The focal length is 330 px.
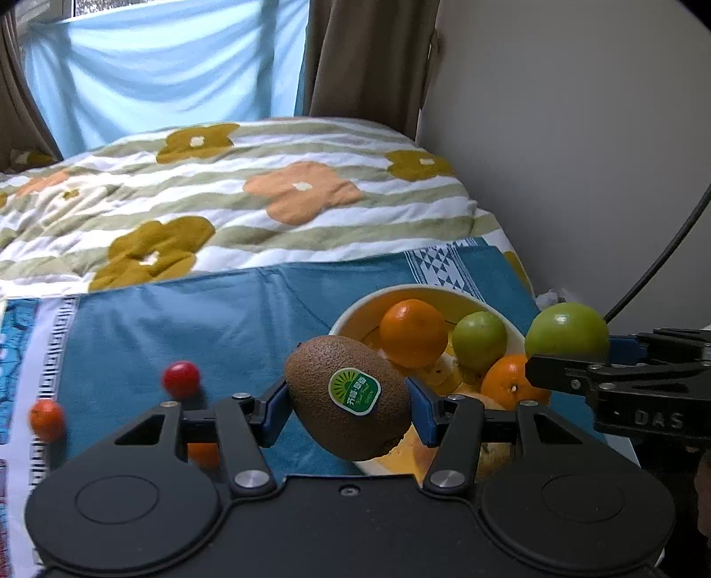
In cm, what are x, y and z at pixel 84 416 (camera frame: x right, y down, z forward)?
(-23.4, 9.5, 21.1)

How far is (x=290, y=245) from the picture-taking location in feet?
2.23

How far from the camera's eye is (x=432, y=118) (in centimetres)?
119.9

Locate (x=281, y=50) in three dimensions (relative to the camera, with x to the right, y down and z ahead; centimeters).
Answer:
(-29.7, -112.0, 109.4)

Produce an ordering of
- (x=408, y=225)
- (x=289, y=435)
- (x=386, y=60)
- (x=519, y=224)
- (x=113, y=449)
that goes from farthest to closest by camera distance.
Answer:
(x=386, y=60) → (x=519, y=224) → (x=408, y=225) → (x=289, y=435) → (x=113, y=449)

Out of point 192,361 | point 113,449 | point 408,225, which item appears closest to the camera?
point 113,449

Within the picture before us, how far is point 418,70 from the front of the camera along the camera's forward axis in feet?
3.62

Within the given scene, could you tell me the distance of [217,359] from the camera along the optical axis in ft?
0.90

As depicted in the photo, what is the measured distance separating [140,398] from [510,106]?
3.741 feet

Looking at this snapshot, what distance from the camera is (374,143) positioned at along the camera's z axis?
1.03 m

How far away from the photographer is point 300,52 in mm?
1133

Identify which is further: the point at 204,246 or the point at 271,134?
the point at 271,134

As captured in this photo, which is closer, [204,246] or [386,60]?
[204,246]

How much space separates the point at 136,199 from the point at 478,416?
0.94 m

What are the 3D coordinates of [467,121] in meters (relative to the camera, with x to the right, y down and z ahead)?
(0.431, -0.680, 1.016)

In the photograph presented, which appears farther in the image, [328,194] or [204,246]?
[328,194]

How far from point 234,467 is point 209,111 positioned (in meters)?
1.57

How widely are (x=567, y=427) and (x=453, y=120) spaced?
1301mm

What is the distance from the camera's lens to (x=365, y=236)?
71.6 centimetres

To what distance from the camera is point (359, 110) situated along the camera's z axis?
4.168 feet

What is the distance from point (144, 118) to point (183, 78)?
9.99 inches

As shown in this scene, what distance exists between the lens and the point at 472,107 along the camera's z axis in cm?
96.9

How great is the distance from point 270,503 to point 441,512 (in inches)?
1.30
